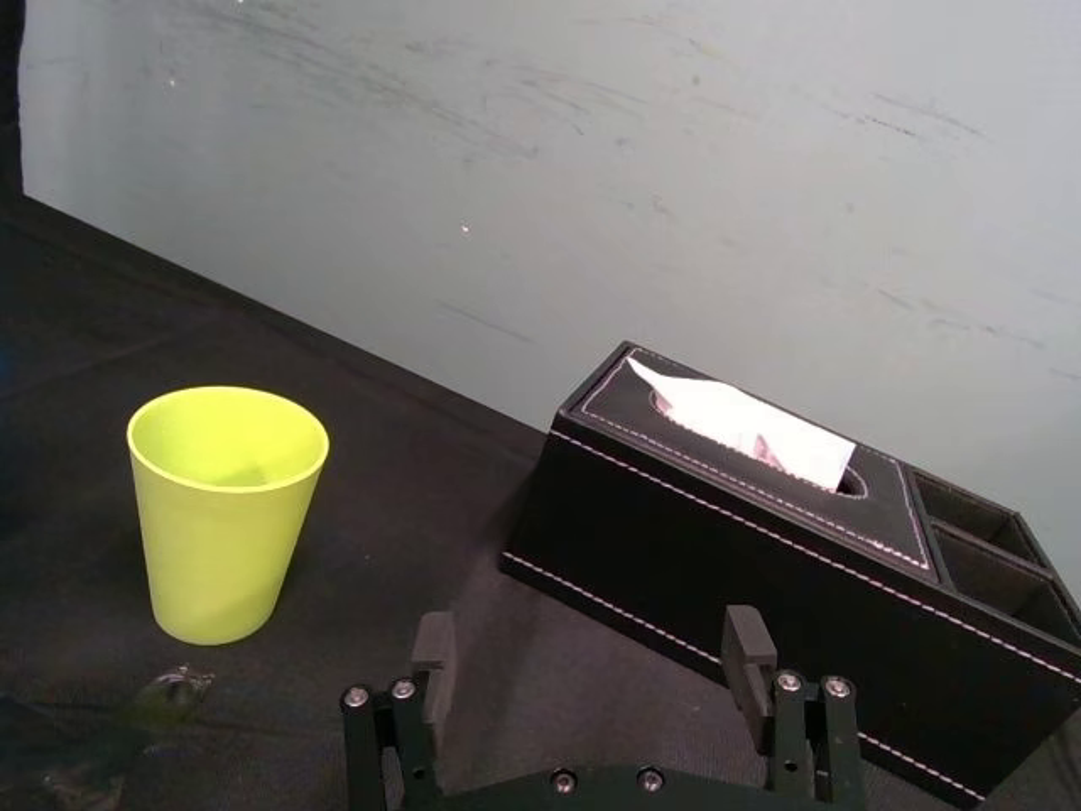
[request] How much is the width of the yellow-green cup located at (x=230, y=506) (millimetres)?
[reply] About 55 mm across.
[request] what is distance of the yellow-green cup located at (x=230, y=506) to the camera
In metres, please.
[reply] The depth is 0.207 m.
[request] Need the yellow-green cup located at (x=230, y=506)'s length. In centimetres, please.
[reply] About 9.5 cm.
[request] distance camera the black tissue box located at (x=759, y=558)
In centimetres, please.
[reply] That's 28.5 cm.
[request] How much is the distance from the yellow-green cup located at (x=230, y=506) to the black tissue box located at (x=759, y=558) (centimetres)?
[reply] approx 20.8 cm
